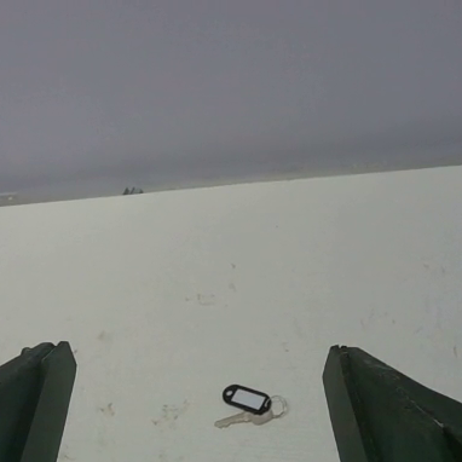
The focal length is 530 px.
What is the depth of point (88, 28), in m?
0.637
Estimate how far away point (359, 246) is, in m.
0.585
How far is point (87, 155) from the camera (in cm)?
79.4
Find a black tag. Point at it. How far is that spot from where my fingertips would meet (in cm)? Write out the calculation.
Where the fingertips would meet: at (197, 354), depth ~ 14.9 cm
Black tag: at (242, 396), depth ~ 49.0 cm
Ahead = object depth - fingertip depth = 49.0 - 14.9 = 34.1 cm
Right of the fingertips ~ 3.5 cm
Down from the fingertips ~ 8.1 cm
Distance = sqrt(ahead**2 + right**2 + down**2) = sqrt(34.1**2 + 3.5**2 + 8.1**2) = 35.2 cm
